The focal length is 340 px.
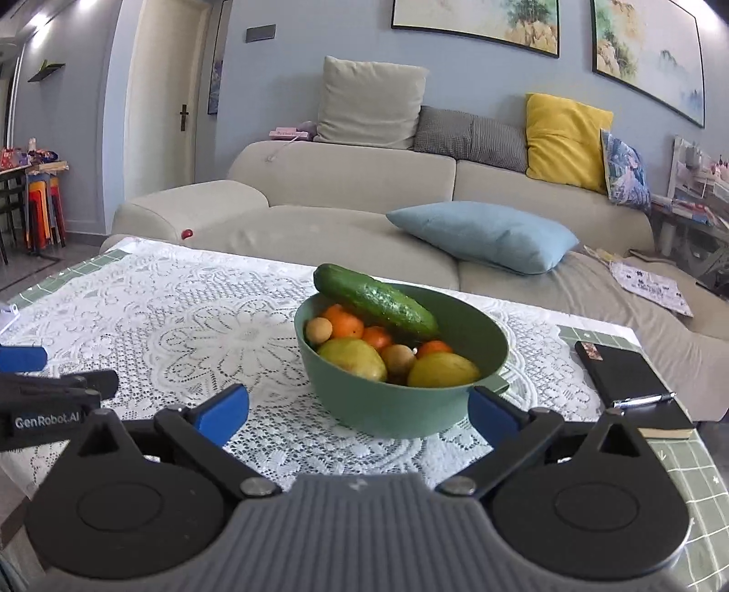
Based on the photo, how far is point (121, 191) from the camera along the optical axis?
197.4 cm

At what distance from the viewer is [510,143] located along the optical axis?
1210mm

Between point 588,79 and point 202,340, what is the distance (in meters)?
1.82

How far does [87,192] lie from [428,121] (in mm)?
2378

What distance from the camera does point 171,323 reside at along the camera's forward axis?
421 millimetres

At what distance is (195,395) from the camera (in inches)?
11.97

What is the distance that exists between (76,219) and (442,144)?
267.0 cm

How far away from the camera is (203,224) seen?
964mm

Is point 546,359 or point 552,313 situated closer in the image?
point 546,359

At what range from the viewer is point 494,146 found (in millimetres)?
1216

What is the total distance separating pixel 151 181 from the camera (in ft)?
7.65

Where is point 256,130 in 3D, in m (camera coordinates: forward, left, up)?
(1.514, 0.521, 0.894)

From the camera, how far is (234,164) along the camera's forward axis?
1398mm

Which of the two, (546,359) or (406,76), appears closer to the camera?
(546,359)

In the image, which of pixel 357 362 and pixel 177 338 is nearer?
pixel 357 362

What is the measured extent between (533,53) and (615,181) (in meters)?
0.69

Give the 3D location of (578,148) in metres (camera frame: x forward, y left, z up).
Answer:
(1.117, -0.932, 0.675)
